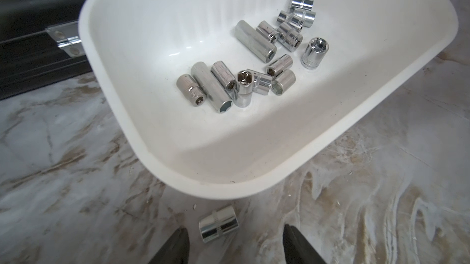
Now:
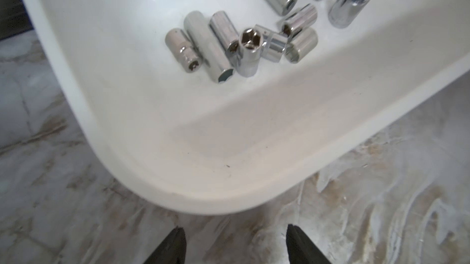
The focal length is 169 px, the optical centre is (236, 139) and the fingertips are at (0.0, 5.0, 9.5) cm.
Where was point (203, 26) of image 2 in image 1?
[206, 72]
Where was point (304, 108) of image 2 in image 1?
[292, 129]
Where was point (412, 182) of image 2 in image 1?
[393, 184]
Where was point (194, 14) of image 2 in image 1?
[199, 64]
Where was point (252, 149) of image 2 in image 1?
[252, 165]
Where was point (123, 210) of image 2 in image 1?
[133, 230]
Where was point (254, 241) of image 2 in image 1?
[261, 252]
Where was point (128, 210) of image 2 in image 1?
[138, 230]
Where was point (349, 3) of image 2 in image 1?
[314, 52]
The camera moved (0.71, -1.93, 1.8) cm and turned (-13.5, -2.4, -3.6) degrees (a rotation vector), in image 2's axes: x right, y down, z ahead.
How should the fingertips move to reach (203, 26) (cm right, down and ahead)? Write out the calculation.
Match in image 1: (206, 72)
Lens distortion: small
Without the rotation = (206, 72) rotated by (13.5, 2.4, 3.6) degrees = (216, 19)
Disparity in x = 216 - 203 = 13 px
Pixels from centre = 216 - 236 = -20 px
Depth = (focal length * move right - pixels from centre * move ahead) / disparity = (169 * 0.71 - (-20) * 1.8) / 13 = (119.99 - (-36)) / 13 = 155.99 / 13 = 12.0 cm
Right of the camera ≈ -2.4 cm
Down from the camera ≈ -7.6 cm
From the fingertips = (right, down, depth) - fingertips = (-2.4, -7.6, 12.0) - (0.0, 5.0, 9.5) = (-2.4, -12.6, 2.5) cm
Between the fingers? no
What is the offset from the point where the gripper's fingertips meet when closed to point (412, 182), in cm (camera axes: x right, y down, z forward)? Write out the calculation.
Match in image 1: (393, 184)
Lens distortion: small
Without the rotation = (393, 184) rotated by (13.5, 2.4, 3.6) degrees = (398, 154)
Disparity in y = 154 - 182 = -28 px
Pixels from centre = 154 - 139 = 15 px
Depth = (focal length * move down - pixels from centre * move ahead) / disparity = (169 * (-1.93) - 15 * 1.8) / (-28) = (-326.17 - 27) / (-28) = -353.17 / (-28) = 12.6 cm
Right of the camera ≈ 13.2 cm
Down from the camera ≈ 3.0 cm
From the fingertips = (right, down, depth) - fingertips = (13.2, 3.0, 12.6) - (0.0, 5.0, 9.5) = (13.2, -2.0, 3.1) cm
Between the fingers? no
